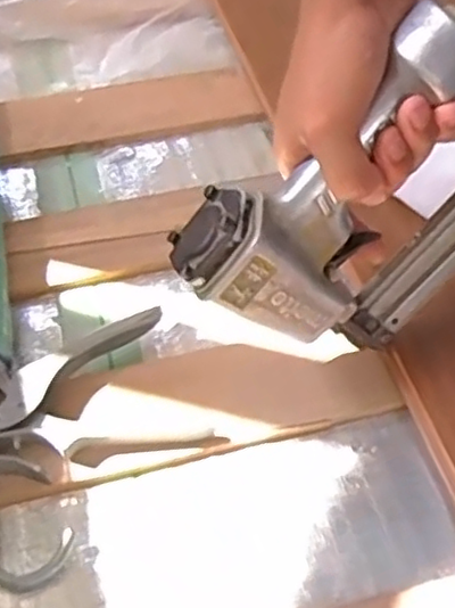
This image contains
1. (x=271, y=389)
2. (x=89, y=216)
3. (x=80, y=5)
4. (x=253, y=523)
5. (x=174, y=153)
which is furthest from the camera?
(x=80, y=5)

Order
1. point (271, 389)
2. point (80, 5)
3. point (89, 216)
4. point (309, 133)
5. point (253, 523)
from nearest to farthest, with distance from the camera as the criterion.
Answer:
point (309, 133) → point (253, 523) → point (271, 389) → point (89, 216) → point (80, 5)

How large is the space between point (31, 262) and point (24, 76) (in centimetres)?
26.8

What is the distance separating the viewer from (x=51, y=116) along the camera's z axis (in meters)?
0.70

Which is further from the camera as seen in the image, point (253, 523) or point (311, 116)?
point (253, 523)

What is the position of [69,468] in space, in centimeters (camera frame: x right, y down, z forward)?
(-10.2, 10.7, 45.4)

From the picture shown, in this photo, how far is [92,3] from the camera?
79.2cm

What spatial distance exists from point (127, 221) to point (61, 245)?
0.06m

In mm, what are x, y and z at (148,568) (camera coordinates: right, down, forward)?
(-49, 163, 425)

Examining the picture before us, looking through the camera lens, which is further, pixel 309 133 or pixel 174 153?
pixel 174 153

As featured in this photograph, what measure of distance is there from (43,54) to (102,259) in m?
0.29

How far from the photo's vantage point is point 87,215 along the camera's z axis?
0.60 m

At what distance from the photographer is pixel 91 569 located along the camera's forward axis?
16.41 inches

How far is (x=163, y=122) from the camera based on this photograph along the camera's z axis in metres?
0.70

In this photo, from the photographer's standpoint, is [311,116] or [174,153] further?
[174,153]

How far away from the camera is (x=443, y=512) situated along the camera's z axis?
435 mm

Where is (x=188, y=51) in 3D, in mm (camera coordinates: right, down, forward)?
(-40, -255, 758)

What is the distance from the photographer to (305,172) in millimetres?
406

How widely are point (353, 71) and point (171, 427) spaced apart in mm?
245

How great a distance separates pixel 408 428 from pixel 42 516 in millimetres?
249

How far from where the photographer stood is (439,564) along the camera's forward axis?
1.370 ft

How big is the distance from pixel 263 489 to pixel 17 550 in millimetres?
158

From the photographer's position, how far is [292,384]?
1.643ft
